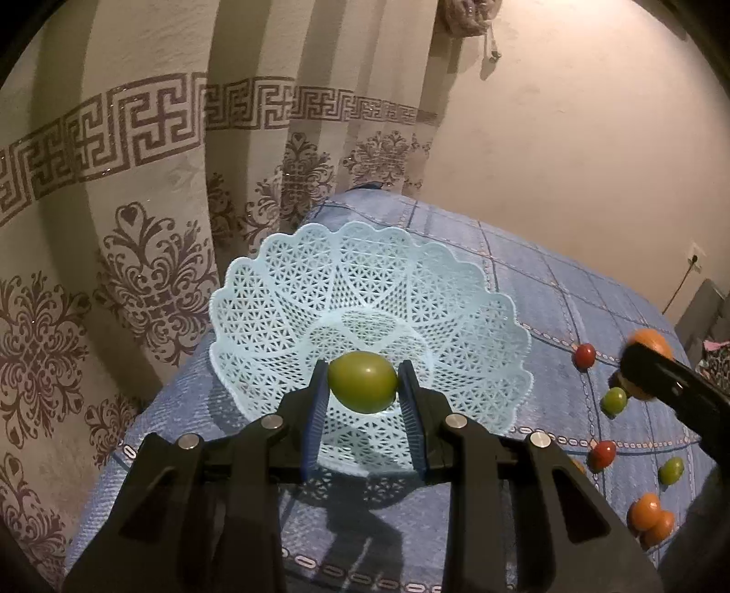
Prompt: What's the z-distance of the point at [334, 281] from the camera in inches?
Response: 9.8

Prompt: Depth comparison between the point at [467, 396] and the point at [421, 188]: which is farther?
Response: point at [421, 188]

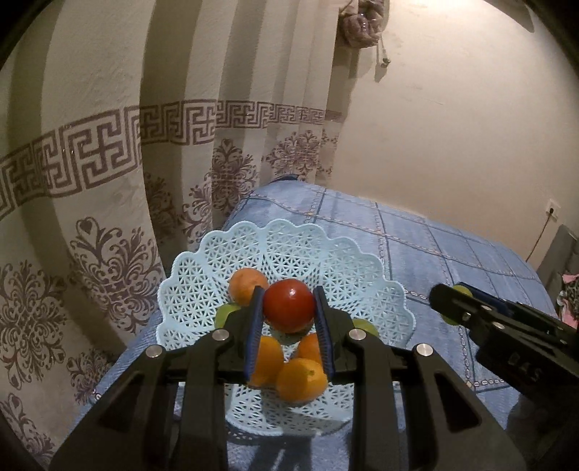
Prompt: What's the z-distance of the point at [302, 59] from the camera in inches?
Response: 17.0

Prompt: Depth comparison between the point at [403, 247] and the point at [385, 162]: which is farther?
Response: point at [385, 162]

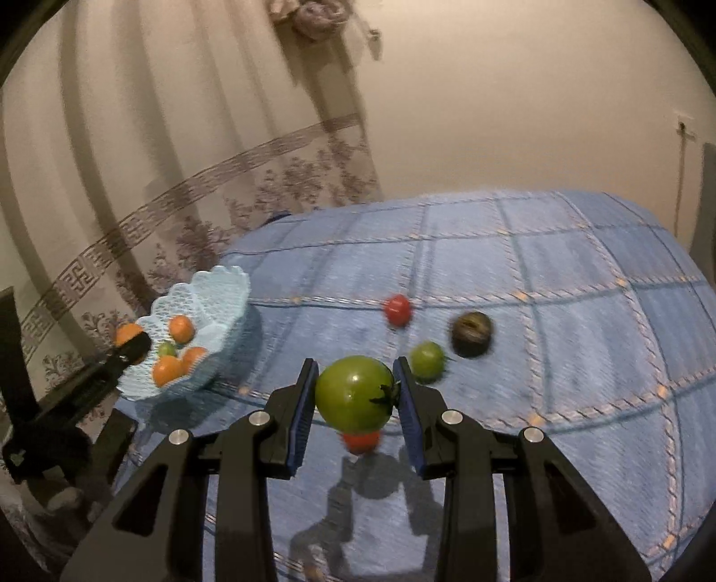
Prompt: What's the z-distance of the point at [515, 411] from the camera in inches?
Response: 6.3

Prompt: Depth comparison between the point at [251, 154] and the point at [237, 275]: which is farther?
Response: point at [251, 154]

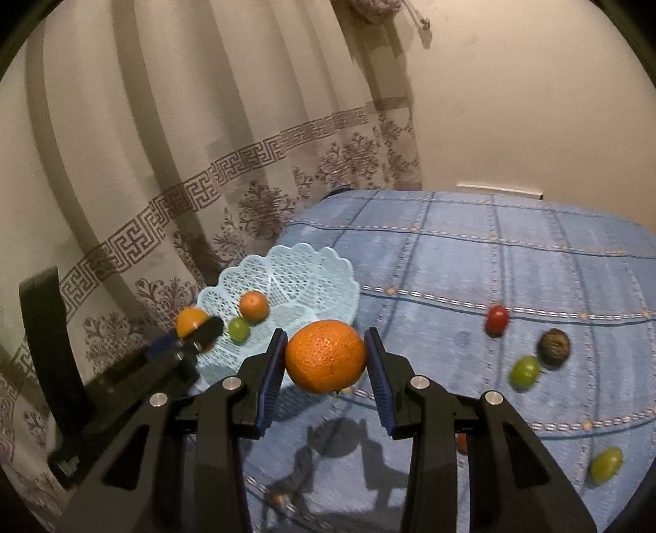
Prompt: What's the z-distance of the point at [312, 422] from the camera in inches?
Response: 7.8

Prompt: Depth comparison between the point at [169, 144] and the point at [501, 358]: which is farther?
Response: point at [169, 144]

